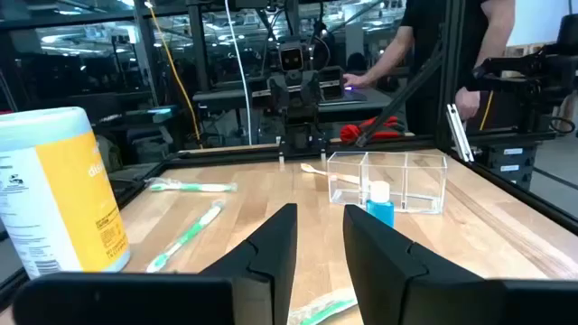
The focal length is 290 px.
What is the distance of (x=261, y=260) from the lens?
0.064m

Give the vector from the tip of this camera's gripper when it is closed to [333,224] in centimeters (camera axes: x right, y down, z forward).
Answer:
(5.5, 7.2, 34.4)

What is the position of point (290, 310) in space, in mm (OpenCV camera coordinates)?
(-1, 151, 304)

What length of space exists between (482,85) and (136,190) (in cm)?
86.9

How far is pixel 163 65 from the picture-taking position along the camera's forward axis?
275.5 cm

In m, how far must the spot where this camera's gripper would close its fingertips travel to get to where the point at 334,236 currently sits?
0.328

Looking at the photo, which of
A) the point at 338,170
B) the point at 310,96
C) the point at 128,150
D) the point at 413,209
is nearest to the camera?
the point at 413,209

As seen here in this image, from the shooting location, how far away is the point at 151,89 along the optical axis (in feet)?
9.327

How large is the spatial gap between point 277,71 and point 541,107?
2.120ft

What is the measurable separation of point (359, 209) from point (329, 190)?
1.488 ft

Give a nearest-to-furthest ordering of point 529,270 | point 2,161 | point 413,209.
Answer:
point 2,161 < point 529,270 < point 413,209

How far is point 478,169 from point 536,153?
0.283 m

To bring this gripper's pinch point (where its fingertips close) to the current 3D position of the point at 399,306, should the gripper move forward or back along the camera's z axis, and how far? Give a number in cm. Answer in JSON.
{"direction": "back", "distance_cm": 4.8}

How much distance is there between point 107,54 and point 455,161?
3210 mm

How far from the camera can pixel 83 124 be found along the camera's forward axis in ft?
1.112

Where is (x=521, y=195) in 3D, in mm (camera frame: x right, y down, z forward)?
(386, 50, 486)

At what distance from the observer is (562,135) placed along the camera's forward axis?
0.733 metres

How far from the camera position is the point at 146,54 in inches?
107.87

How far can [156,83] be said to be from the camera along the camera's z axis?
9.108 ft

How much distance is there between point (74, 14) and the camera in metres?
2.685

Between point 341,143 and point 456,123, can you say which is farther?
point 341,143

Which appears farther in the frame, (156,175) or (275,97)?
(156,175)

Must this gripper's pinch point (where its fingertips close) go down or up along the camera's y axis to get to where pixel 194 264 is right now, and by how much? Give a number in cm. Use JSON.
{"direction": "down", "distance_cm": 11.2}

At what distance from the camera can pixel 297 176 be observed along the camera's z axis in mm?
656

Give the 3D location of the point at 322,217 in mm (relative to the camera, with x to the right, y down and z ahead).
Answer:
(51, 84, 478)

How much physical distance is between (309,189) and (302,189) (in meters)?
0.013

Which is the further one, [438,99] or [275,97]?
[438,99]
